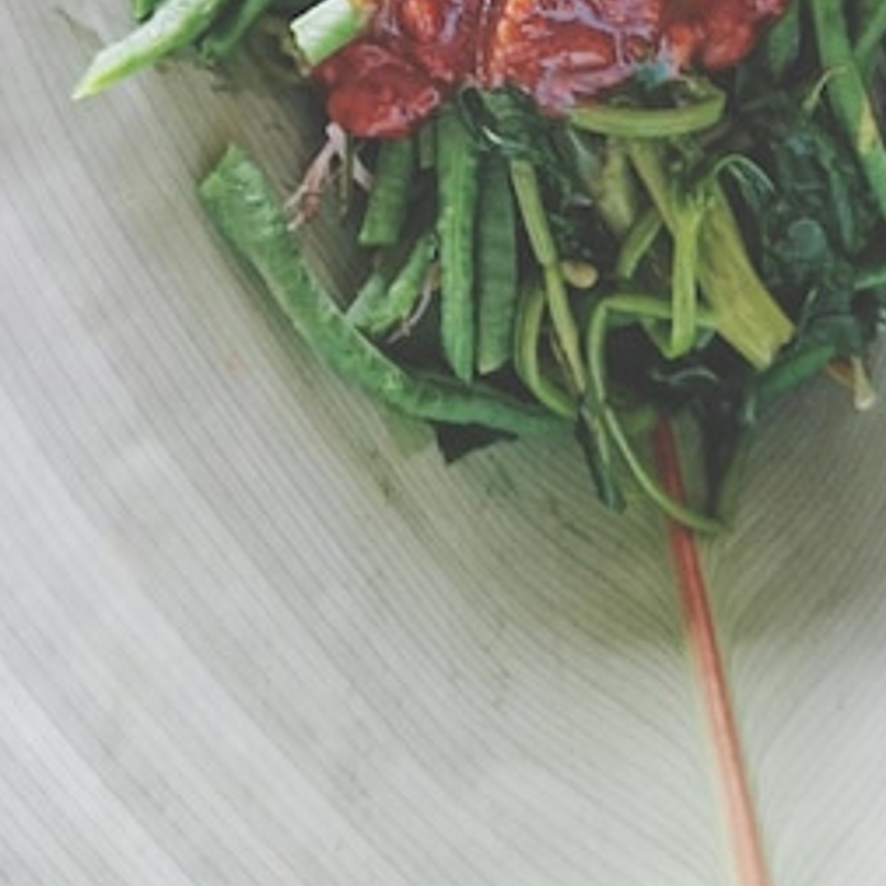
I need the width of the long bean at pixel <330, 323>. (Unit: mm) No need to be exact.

7 millimeters

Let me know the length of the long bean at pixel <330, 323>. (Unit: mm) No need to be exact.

59 millimeters

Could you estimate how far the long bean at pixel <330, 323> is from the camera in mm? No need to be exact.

448 millimeters

